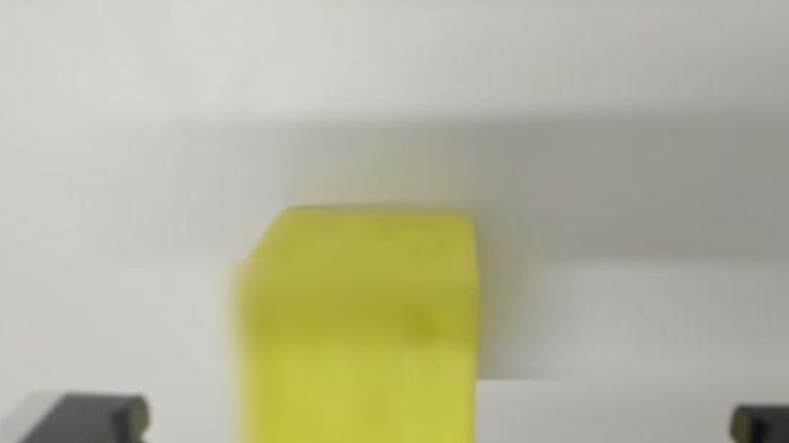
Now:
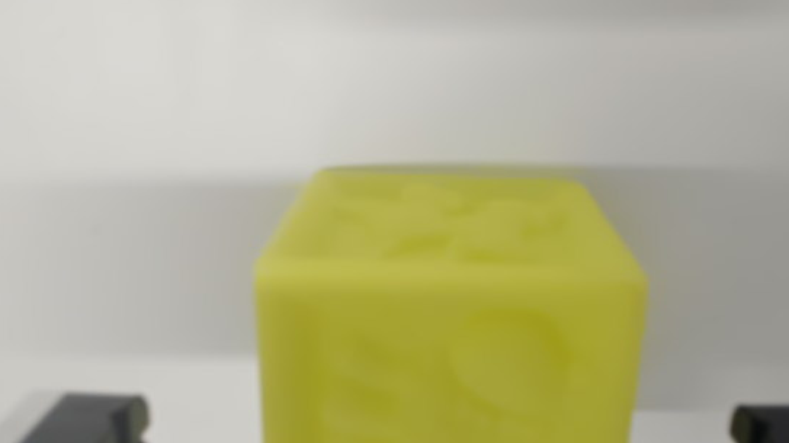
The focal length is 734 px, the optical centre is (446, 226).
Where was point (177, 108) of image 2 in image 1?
[181, 166]
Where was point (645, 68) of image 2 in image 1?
[510, 135]
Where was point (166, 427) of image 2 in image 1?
[174, 396]
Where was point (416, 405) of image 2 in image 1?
[337, 367]
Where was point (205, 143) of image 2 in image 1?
[200, 190]
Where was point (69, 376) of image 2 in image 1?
[102, 359]
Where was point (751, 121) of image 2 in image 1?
[587, 171]
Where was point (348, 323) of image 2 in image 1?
[291, 313]
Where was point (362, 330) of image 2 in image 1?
[300, 318]
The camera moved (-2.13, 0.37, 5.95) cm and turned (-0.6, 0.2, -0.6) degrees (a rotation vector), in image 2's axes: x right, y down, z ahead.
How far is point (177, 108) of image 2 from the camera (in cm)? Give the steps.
Match in image 1: (181, 166)
Lens distortion: small
Corrected for the turn = (181, 166) rotated by (0.6, -0.2, 0.6) degrees = (179, 155)
Parallax in y = 155 - 108 = 47 px
Pixels from centre = 155 - 226 = -71 px
Depth = (focal length * move down - pixels from centre * move ahead) / parallax = (734 * 0.37 - (-71) * 5.95) / 47 = (271.58 - (-422.45)) / 47 = 694.03 / 47 = 14.8 cm
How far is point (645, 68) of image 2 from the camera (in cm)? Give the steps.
Match in image 1: (510, 135)
Lens distortion: small
Corrected for the turn = (510, 135) rotated by (0.6, -0.2, 0.6) degrees = (508, 128)
Parallax in x = 508 - 645 = -137 px
Pixels from centre = 508 - 446 = 62 px
Depth = (focal length * move right - pixels from centre * move ahead) / parallax = (734 * (-2.13) - 62 * 5.95) / (-137) = (-1563.42 - 368.9) / (-137) = -1932.32 / (-137) = 14.1 cm
